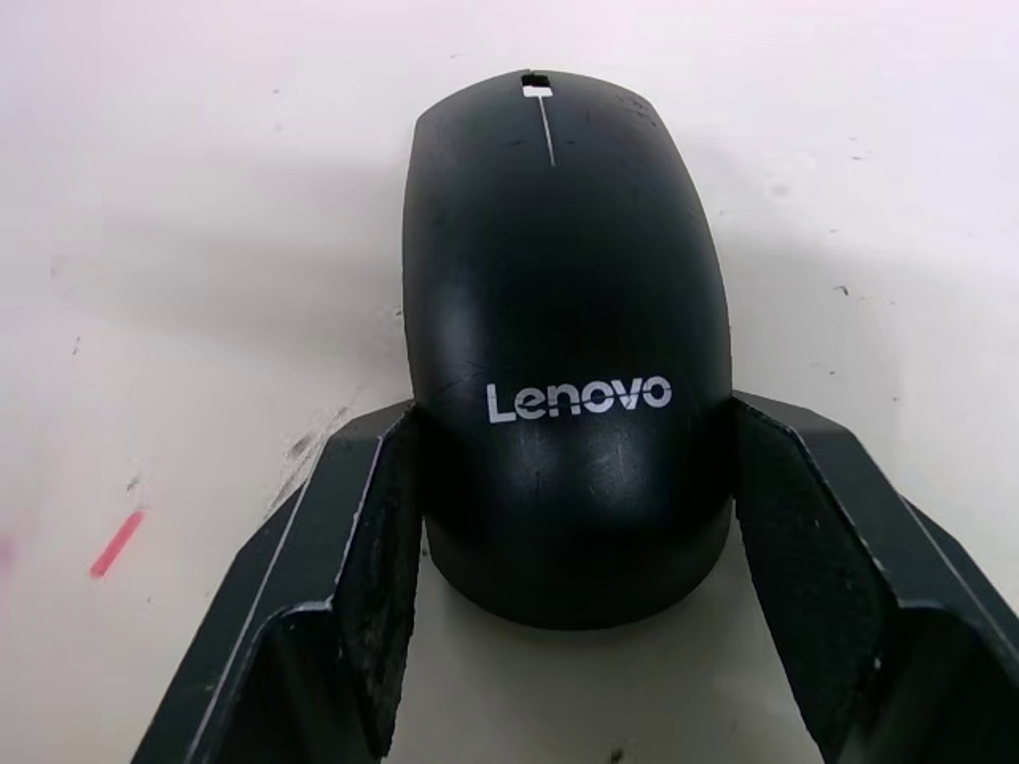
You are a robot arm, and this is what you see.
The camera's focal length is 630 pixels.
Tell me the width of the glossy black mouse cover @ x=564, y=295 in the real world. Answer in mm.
It's about 50 millimeters across.
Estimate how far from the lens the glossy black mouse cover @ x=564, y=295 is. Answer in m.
About 0.089 meters.
